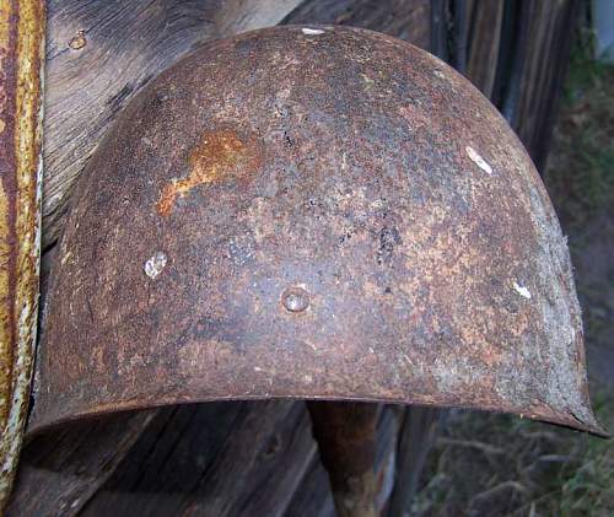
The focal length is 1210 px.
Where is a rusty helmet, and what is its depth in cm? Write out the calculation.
Pixel: (310, 242)
Edges: (64, 237), (565, 247)
Apparent size = √((565 − 64)² + (247 − 237)²) = 501 px
Actual size ≈ 24.3 cm
Distance from the camera = focal length × actual size ÷ apparent size = 1210 × 24.3 ÷ 501 = 58.7 cm
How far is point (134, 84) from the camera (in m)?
0.708
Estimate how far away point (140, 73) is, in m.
0.711
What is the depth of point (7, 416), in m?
0.617
